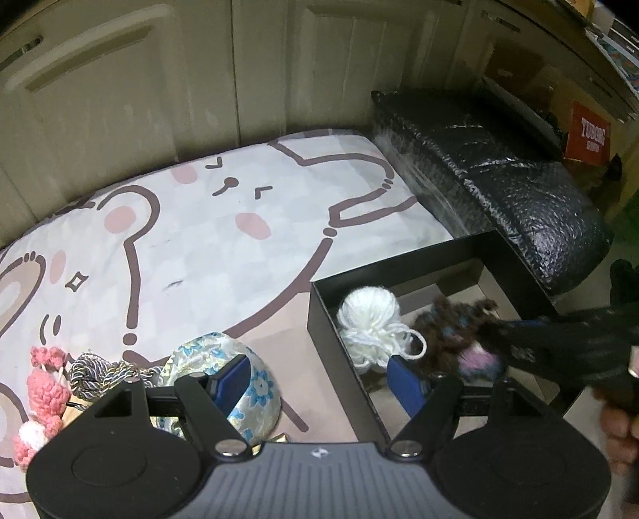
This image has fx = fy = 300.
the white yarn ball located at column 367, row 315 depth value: 20.5 centimeters
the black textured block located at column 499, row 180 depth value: 27.6 centimeters
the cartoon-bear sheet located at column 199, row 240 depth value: 29.4 centimeters
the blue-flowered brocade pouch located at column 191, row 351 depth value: 19.5 centimeters
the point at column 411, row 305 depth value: 27.5 centimeters
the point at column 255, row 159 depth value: 36.1 centimeters
